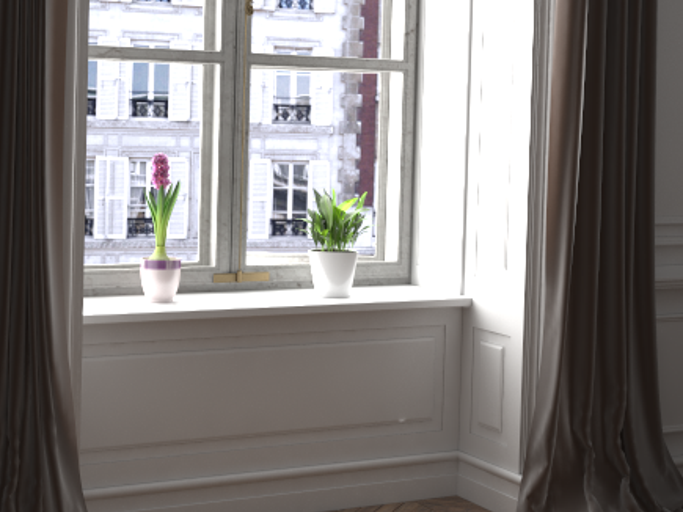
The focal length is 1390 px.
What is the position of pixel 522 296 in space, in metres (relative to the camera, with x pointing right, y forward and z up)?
(0.58, 4.52, -0.13)

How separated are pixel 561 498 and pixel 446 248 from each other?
3.17ft

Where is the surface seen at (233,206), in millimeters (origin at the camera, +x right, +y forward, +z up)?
(-369, 4710, 169)

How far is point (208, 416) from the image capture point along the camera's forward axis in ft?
14.4

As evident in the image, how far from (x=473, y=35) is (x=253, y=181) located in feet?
10.6

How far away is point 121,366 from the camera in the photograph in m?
4.24

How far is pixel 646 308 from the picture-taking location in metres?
4.58

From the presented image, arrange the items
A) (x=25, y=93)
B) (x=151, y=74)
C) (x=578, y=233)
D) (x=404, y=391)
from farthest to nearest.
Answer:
1. (x=151, y=74)
2. (x=404, y=391)
3. (x=578, y=233)
4. (x=25, y=93)

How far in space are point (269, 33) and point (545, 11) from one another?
3503 mm

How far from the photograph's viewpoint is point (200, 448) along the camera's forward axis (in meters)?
4.40

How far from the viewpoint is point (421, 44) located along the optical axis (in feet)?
16.4

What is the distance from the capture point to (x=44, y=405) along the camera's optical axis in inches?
142

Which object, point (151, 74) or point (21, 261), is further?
point (151, 74)

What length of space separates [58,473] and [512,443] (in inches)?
63.4

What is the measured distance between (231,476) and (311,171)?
3.64 m

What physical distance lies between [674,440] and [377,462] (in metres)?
1.05

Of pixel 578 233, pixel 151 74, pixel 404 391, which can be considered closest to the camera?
pixel 578 233

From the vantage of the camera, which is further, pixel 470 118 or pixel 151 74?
pixel 151 74

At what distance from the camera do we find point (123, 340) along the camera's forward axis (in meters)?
4.24

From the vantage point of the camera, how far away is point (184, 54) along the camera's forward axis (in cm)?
456

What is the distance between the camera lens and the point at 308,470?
457 cm

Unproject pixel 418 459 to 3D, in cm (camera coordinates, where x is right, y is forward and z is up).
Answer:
(26, 477, -69)

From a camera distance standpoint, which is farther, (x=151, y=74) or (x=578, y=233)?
(x=151, y=74)
